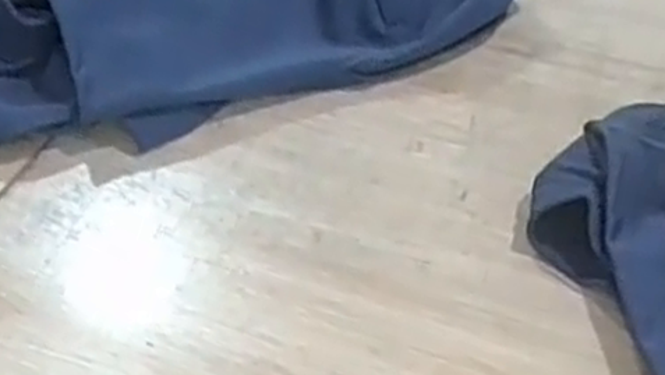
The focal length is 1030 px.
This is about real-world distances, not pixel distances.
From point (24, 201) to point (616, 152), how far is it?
15.51 inches

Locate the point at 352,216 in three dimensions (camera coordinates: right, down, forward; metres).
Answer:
(0.013, 0.020, 0.692)

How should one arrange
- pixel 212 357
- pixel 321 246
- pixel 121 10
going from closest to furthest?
pixel 212 357 < pixel 321 246 < pixel 121 10

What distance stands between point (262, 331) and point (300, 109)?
0.678ft

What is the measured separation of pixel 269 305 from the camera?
64.1cm

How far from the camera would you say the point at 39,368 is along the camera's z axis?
607 mm

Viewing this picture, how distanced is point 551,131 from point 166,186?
27.8 centimetres

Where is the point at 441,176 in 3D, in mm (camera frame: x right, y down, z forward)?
(74, -8, 717)

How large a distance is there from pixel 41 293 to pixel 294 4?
0.31 meters

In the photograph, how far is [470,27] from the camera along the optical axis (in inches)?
31.56

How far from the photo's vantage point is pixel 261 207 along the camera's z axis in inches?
27.59

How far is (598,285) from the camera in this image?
0.65m

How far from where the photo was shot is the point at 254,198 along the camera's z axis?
70.4 centimetres

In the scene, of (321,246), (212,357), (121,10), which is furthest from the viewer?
(121,10)

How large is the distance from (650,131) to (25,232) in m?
0.42

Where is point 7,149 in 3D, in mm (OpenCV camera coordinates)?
(-236, -28, 726)

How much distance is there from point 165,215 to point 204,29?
0.17m

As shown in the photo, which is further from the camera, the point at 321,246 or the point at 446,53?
the point at 446,53

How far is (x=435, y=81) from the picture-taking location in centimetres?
79.4

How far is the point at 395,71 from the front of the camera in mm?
802

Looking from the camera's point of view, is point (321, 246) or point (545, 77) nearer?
point (321, 246)

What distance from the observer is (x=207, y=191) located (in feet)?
2.32
